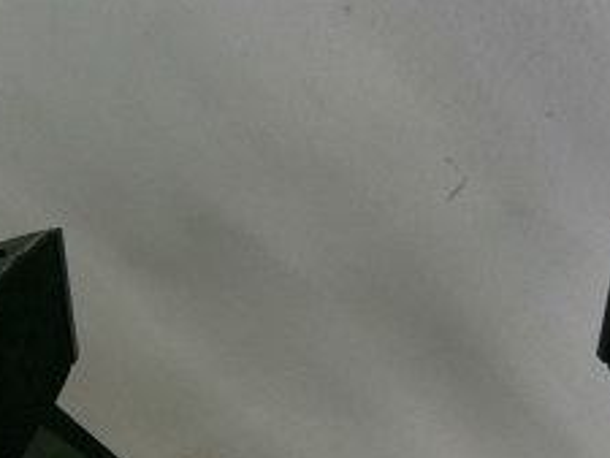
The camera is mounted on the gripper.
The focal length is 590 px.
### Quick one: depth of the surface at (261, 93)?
Roughly 11.2 cm from the viewpoint.

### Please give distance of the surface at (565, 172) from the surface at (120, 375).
Approximately 10.0 cm.

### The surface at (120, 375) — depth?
Maybe 12.5 cm.

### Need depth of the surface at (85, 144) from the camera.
11.4 cm or so.

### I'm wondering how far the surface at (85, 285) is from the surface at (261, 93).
Estimated: 5.4 cm.

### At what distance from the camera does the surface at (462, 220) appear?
About 11.9 cm.

